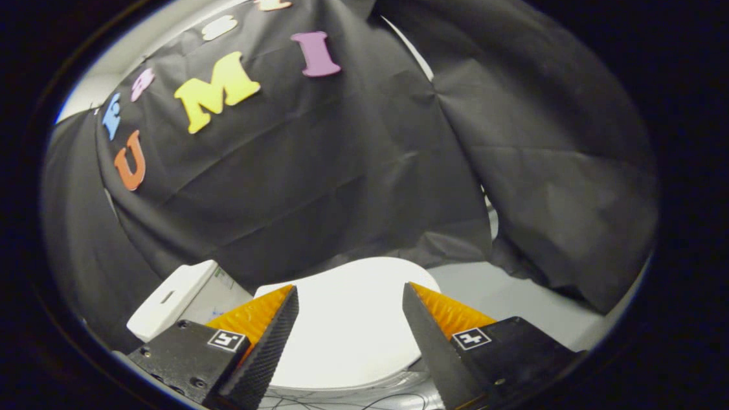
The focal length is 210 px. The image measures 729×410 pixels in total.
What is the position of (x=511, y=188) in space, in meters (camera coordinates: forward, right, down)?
(0.592, 0.513, -0.065)

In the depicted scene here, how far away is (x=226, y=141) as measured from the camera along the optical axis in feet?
2.399

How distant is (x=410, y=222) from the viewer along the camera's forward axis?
1.044 meters

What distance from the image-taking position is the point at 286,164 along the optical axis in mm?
844

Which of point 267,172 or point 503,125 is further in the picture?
point 267,172

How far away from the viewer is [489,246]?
850 millimetres

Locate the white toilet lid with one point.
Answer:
[350,319]

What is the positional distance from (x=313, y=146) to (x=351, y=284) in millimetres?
660

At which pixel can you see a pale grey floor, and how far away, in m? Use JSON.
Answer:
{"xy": [502, 296], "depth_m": 0.572}

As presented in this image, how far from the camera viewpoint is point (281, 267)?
1.051 meters

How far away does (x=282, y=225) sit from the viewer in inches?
37.53

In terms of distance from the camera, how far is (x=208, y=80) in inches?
22.65

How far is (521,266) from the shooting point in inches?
24.71

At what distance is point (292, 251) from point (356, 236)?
34.7 cm

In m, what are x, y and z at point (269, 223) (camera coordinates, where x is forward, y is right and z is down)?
(0.933, -0.457, 0.104)

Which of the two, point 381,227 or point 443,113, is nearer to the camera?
point 443,113

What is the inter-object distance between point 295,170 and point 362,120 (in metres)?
0.384

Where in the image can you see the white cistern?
(182, 296)

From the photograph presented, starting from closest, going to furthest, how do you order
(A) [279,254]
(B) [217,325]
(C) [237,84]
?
(B) [217,325] → (C) [237,84] → (A) [279,254]

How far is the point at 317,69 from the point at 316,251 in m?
1.015
